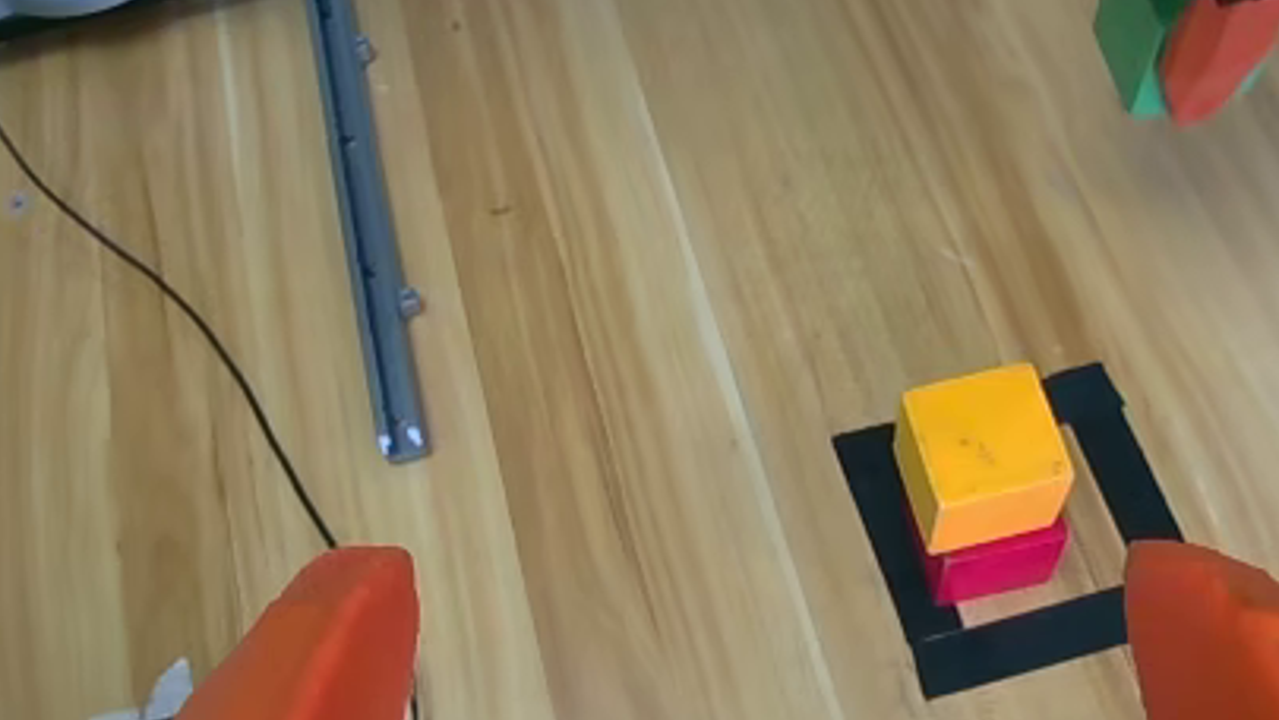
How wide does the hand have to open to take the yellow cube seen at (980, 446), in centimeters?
4.6 centimetres
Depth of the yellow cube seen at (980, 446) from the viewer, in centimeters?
35.2 centimetres, roughly.
